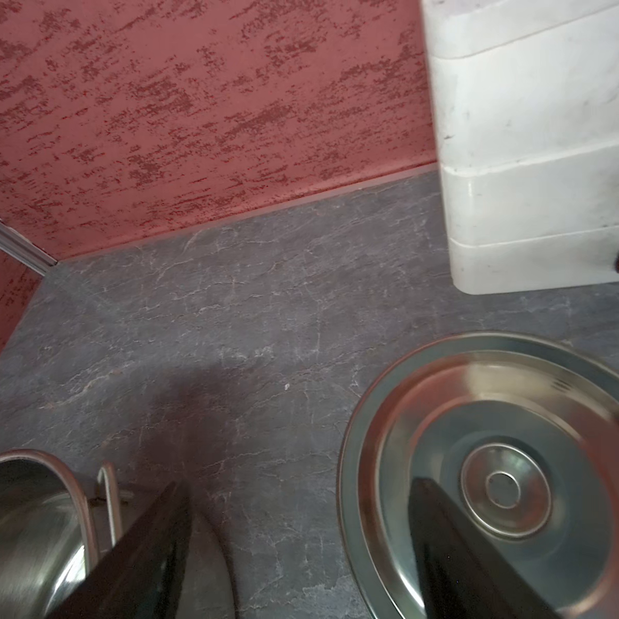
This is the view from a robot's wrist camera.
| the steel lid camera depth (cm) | 25.1 |
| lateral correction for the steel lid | right |
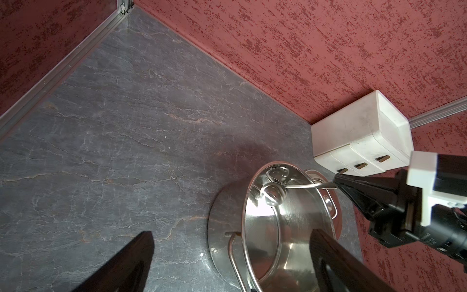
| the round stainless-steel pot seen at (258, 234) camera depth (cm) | 46.6 |
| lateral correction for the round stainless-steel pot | right |
